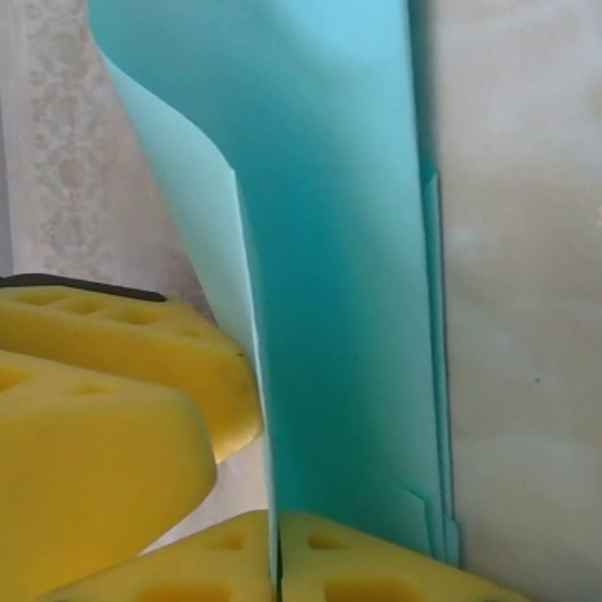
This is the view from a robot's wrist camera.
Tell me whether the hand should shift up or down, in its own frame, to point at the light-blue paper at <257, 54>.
Up

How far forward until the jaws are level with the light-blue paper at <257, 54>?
Approx. 1.5 inches

